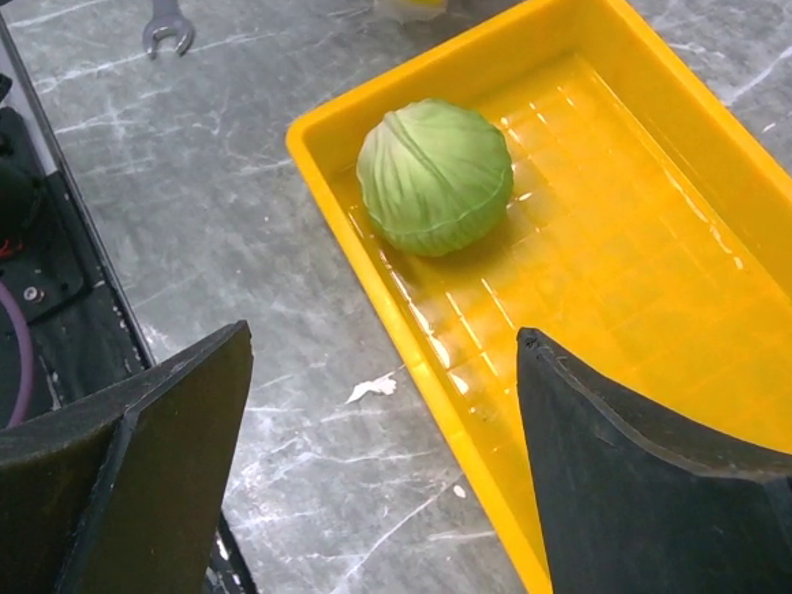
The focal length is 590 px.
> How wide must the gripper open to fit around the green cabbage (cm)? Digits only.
9
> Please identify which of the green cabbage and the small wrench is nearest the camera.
green cabbage
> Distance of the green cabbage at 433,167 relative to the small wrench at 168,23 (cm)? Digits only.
32
